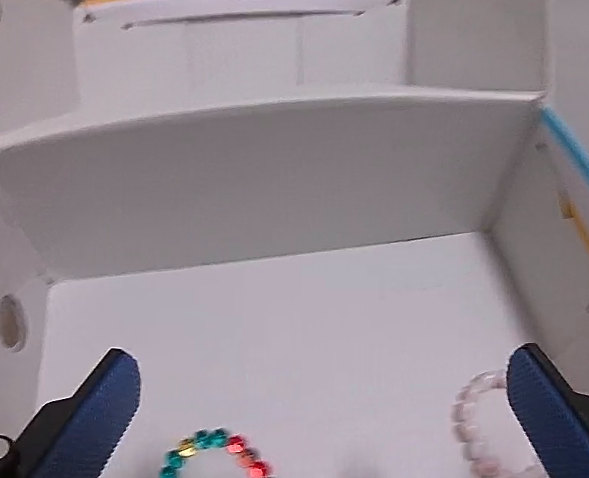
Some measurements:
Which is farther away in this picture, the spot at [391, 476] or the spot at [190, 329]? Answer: The spot at [190, 329]
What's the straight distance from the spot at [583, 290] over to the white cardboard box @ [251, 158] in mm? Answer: Approx. 204 millimeters
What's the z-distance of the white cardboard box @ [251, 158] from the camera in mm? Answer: Approx. 250 millimeters
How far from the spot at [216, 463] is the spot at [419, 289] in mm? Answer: Approx. 172 millimeters
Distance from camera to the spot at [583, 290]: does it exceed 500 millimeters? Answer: Nope
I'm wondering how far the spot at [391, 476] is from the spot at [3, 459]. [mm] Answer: Approx. 211 millimeters
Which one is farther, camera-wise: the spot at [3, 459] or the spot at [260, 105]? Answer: The spot at [260, 105]
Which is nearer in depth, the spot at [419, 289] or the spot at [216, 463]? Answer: The spot at [216, 463]
